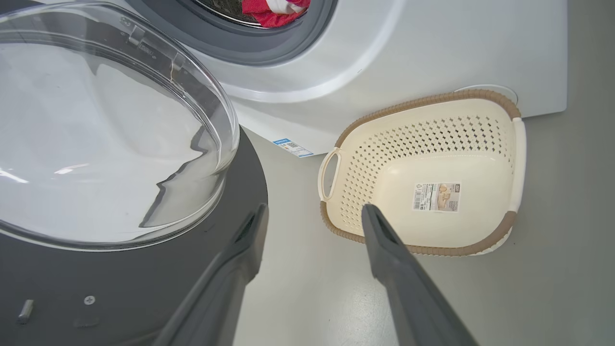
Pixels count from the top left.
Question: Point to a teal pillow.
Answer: not in this picture

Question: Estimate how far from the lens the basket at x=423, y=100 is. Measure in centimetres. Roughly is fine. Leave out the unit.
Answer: 38

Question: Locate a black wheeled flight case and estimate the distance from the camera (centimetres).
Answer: not in this picture

